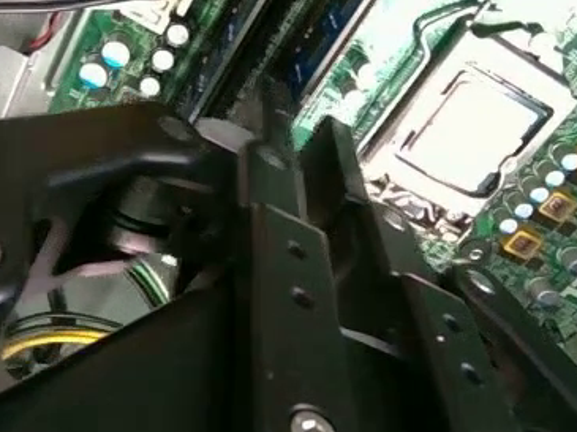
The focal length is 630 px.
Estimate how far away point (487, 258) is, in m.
0.228
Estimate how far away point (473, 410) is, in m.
0.079
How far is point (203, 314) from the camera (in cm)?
8.5
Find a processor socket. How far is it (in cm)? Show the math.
Location: (487, 105)
Edge pixels: (412, 195), (526, 51)
Span in the image = √((526 − 412)² + (195 − 51)²) = 184 px
Physical span ≈ 5.6 cm
Depth = focal length × physical span ÷ span in the image = 630 × 5.6 ÷ 184 = 19.2 cm
